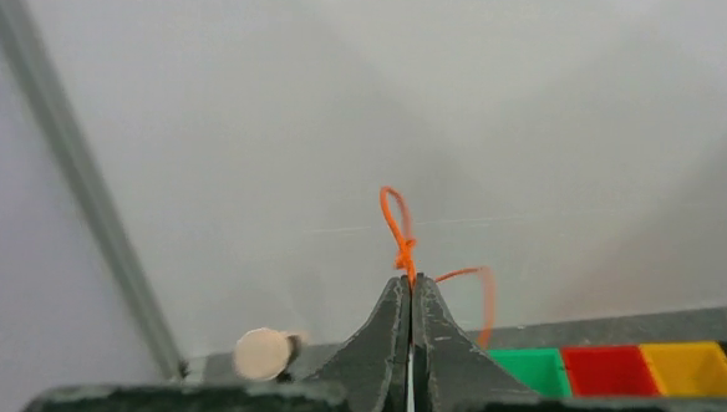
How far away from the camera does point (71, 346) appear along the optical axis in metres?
0.632

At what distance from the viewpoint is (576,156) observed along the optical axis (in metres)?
0.692

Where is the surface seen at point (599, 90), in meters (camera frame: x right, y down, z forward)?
(0.290, -0.143, 0.635)

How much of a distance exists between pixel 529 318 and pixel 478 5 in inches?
21.16

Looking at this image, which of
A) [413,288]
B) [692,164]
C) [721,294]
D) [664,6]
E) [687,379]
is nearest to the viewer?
[413,288]

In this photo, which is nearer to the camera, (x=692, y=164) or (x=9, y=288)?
(x=9, y=288)

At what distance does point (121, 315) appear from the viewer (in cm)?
75.1

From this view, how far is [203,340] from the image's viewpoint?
2.895 feet

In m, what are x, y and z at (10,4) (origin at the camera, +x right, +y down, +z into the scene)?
(-0.338, -0.194, 0.557)

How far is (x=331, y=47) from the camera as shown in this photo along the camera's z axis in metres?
0.600

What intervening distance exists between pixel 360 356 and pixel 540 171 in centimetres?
66.4

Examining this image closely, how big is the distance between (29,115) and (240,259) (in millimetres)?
308

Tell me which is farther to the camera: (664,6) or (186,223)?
(186,223)

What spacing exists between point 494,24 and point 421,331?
1.804 ft

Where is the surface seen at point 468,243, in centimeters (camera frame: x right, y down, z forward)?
(15.6, 5.5, 77.8)

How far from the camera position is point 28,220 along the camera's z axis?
577 millimetres

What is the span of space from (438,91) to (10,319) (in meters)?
0.497

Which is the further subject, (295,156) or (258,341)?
(295,156)

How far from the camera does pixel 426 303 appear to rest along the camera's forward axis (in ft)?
0.397

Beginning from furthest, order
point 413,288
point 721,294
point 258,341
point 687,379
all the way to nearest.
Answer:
point 721,294 → point 687,379 → point 258,341 → point 413,288

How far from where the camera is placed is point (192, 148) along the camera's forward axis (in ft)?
2.205

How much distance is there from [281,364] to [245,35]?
34.4cm

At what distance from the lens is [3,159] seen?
0.549 metres
